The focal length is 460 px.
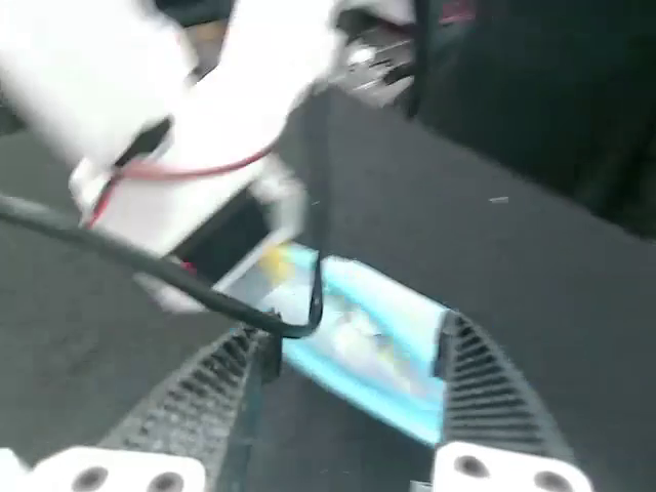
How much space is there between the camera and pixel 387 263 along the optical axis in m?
0.390

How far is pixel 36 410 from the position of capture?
0.308m

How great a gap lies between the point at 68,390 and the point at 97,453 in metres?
0.287

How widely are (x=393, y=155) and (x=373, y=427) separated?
0.283m

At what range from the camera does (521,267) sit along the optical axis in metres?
0.387

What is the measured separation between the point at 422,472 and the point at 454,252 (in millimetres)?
181

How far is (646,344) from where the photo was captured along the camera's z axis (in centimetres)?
33.8

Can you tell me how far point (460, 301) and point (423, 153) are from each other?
187 millimetres

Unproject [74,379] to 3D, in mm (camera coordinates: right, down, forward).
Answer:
(-172, 96, 323)

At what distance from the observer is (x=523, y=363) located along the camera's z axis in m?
0.330

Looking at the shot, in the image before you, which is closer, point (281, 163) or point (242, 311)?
point (242, 311)

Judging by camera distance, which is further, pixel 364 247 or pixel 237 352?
pixel 364 247

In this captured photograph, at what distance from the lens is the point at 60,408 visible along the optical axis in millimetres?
309

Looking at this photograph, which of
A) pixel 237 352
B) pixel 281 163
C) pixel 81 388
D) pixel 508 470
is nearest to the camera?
pixel 508 470

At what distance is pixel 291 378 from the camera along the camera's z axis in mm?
323

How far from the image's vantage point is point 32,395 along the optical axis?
31.5 cm

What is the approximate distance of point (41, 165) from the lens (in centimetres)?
47.9

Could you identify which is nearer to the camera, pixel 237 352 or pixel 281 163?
pixel 237 352

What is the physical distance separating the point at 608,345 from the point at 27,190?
0.524 meters

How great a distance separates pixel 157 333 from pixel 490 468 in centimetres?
31.4

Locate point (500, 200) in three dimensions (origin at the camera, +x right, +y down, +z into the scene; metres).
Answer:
(0.168, -0.039, 0.439)

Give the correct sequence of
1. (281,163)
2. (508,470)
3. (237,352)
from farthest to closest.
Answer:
(281,163), (237,352), (508,470)

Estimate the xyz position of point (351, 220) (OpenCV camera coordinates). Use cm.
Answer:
(2.6, -1.9, 42.4)
